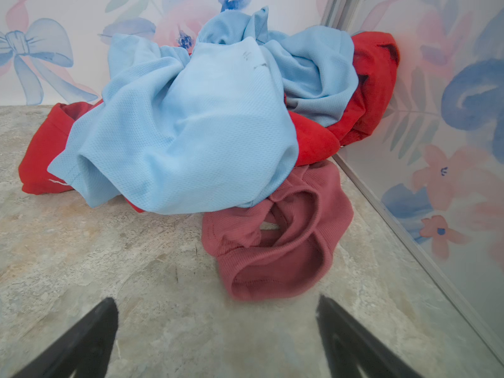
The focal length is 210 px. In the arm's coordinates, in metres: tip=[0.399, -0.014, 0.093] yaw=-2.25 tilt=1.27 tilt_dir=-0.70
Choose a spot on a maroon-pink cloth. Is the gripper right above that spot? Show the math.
Maroon-pink cloth: at (272, 263)
Going straight down, the gripper lands at: (211, 351)
Error right in the image ≈ 0.051 m
Error up in the image ≈ 0.056 m
Image right, in the arm's axes = (cos(yaw), sin(yaw)) = (cos(-2.25), sin(-2.25)) = (-0.628, -0.778)
Image up, in the arm's axes = (-sin(yaw), cos(yaw)) = (0.778, -0.628)
Move = error right × image right + error up × image up = 0.051 × (-0.628, -0.778) + 0.056 × (0.778, -0.628) = (0.012, -0.075) m
Target = tip + move = (0.399, -0.014) + (0.012, -0.075) = (0.411, -0.089) m
Distance to move = √(0.012² + (-0.075)²) = 0.076 m
Lined up (within 0.02 m)? 0.076 ≥ 0.02, so no
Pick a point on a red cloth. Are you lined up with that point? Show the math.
Red cloth: at (375, 49)
Going straight down, the gripper lands at: (211, 351)
Error right in the image ≈ 0.188 m
Error up in the image ≈ 0.261 m
Image right, in the arm's axes = (cos(yaw), sin(yaw)) = (cos(-2.25), sin(-2.25)) = (-0.628, -0.778)
Image up, in the arm's axes = (-sin(yaw), cos(yaw)) = (0.778, -0.628)
Move = error right × image right + error up × image up = 0.188 × (-0.628, -0.778) + 0.261 × (0.778, -0.628) = (0.085, -0.310) m
Target = tip + move = (0.399, -0.014) + (0.085, -0.310) = (0.484, -0.324) m
Distance to move = √(0.085² + (-0.310)²) = 0.321 m
Lined up (within 0.02 m)? 0.321 ≥ 0.02, so no
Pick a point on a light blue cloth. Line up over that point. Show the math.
Light blue cloth: at (312, 55)
Going straight down, the gripper lands at: (211, 351)
Error right in the image ≈ 0.111 m
Error up in the image ≈ 0.257 m
Image right, in the arm's axes = (cos(yaw), sin(yaw)) = (cos(-2.25), sin(-2.25)) = (-0.628, -0.778)
Image up, in the arm's axes = (-sin(yaw), cos(yaw)) = (0.778, -0.628)
Move = error right × image right + error up × image up = 0.111 × (-0.628, -0.778) + 0.257 × (0.778, -0.628) = (0.130, -0.248) m
Target = tip + move = (0.399, -0.014) + (0.130, -0.248) = (0.529, -0.262) m
Distance to move = √(0.130² + (-0.248)²) = 0.280 m
Lined up before the move (within 0.02 m)? 0.280 ≥ 0.02, so no
